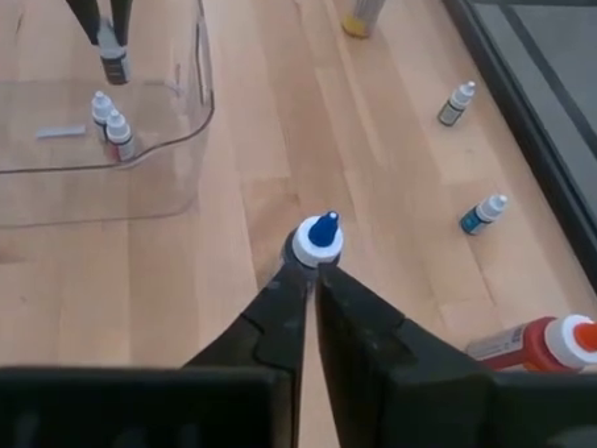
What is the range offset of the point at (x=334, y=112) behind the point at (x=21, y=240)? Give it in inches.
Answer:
4.6 inches
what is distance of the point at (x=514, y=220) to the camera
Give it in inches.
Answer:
15.3 inches
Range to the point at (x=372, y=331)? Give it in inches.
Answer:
2.8 inches
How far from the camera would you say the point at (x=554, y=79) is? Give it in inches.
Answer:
78.3 inches
